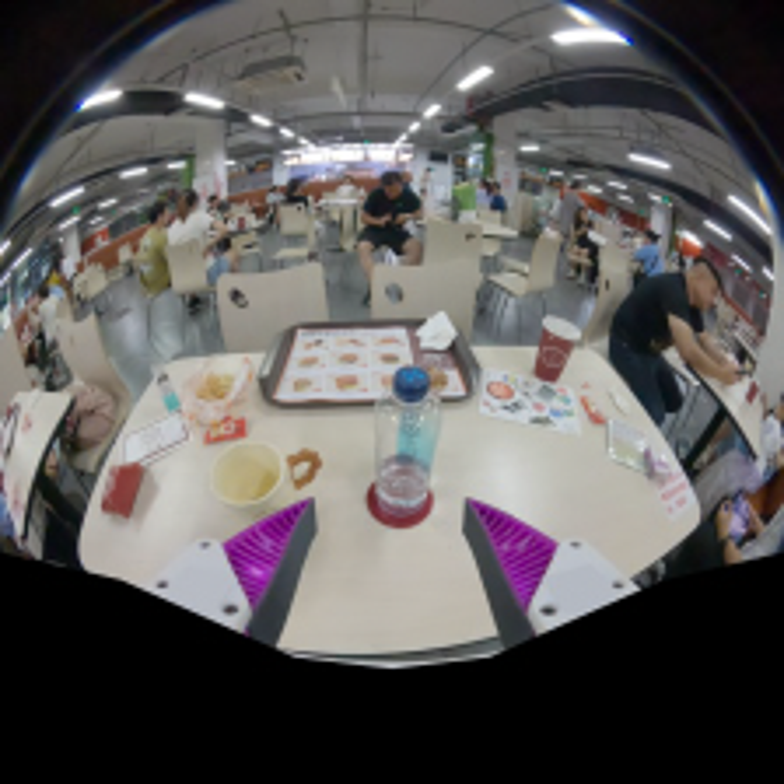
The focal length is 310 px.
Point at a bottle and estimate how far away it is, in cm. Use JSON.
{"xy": [407, 418], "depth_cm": 26.5}
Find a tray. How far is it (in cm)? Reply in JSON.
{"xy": [460, 355], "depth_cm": 64.1}
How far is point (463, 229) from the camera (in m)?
1.60
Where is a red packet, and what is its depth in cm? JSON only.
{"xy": [229, 428], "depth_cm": 47.4}
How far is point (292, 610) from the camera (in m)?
0.27
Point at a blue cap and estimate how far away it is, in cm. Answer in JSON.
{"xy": [411, 386], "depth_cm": 26.0}
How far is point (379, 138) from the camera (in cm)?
522.4
